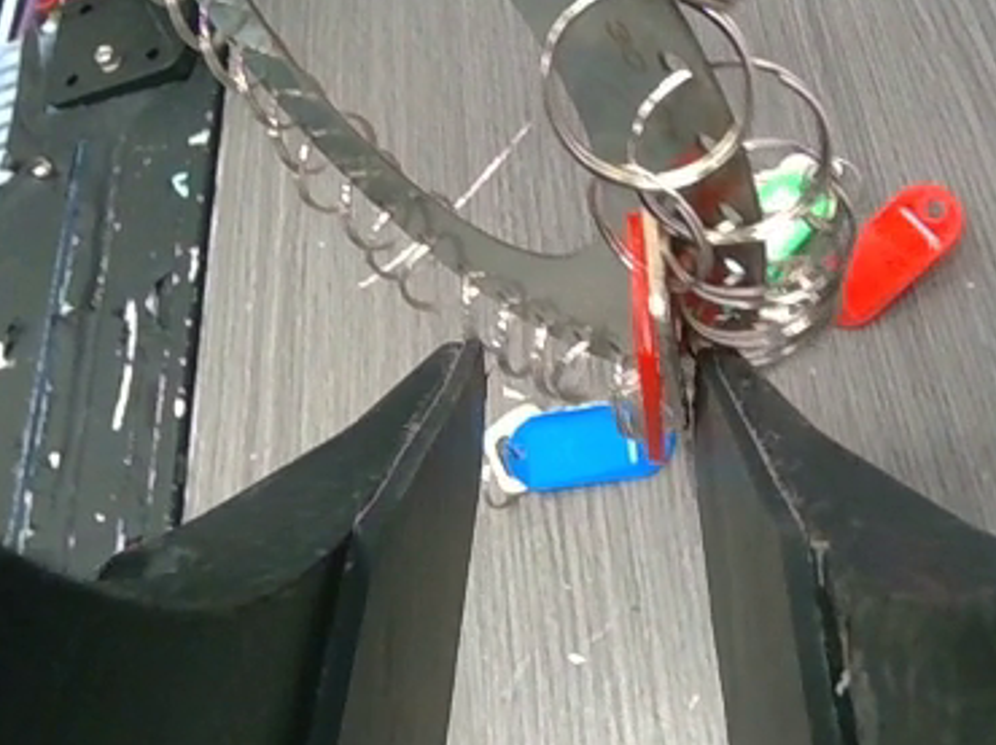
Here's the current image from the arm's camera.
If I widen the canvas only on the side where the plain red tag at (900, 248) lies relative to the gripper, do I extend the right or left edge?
Right.
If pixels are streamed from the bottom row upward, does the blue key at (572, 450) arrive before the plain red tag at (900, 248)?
Yes.
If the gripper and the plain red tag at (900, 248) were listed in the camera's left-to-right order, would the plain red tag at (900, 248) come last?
Yes.
